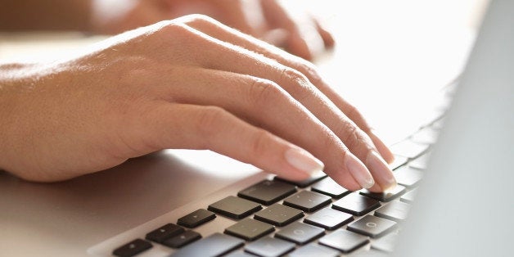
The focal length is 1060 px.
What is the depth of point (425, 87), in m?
0.522
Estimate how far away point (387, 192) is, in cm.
38.1
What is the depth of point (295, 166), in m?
0.370
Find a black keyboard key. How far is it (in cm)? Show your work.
Location: (268, 191)
Endpoints: (237, 195), (295, 188)
Size in pixels = √((295 − 237)² + (195 − 188)²) = 58 px
Real size ≈ 2.1 cm
Depth = focal length × real size / size in pixels = 1060 × 2.1 / 58 = 38.4 cm
